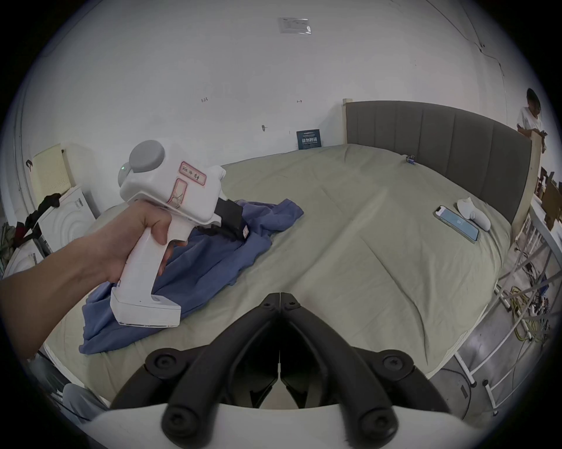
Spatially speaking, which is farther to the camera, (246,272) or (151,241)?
(246,272)

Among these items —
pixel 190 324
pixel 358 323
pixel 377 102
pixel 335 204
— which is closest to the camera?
pixel 358 323

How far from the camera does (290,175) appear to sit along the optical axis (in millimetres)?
592

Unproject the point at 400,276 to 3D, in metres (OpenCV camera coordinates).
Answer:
(0.190, 0.082, 0.212)

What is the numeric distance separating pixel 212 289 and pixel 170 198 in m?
0.166

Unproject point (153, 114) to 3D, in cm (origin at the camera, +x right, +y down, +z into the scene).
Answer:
(-83.8, -73.0, 71.5)

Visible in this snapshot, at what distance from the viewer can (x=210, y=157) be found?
39.17 inches

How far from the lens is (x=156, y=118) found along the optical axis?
0.739 meters

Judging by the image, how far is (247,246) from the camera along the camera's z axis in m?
0.280

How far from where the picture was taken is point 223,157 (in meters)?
1.019

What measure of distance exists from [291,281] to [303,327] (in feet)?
0.587

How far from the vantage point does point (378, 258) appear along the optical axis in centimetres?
25.2

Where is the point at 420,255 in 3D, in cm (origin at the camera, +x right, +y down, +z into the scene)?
(25.3, 5.5, 23.0)

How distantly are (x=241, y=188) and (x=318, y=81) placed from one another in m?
0.993

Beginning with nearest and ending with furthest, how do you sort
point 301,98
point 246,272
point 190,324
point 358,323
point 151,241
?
point 151,241 < point 358,323 < point 190,324 < point 246,272 < point 301,98

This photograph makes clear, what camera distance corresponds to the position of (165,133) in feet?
2.680

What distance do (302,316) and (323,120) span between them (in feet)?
4.161

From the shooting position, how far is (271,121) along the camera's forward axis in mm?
963

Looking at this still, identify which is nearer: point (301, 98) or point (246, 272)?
point (246, 272)

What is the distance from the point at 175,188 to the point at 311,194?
37.8 cm

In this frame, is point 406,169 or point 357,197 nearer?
point 357,197

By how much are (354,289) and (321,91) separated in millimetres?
1244

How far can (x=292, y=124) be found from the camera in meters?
1.002
